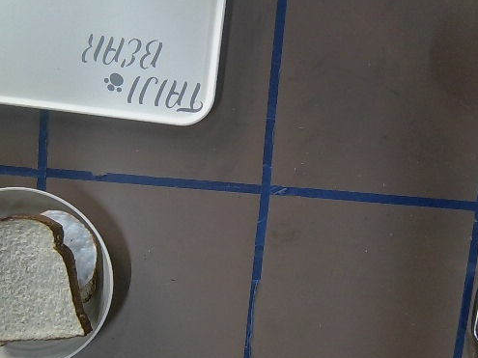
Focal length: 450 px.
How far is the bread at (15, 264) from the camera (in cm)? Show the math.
True span ≈ 12.9 cm
Edges: (4, 218), (35, 338)
Apparent span = √((35 - 4)² + (338 - 218)²) = 124 px
Depth = focal length · true span / apparent span = 450 · 12.9 / 124 = 46.8 cm
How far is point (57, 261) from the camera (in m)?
0.440
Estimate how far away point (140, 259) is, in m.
0.494
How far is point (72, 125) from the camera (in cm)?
47.8
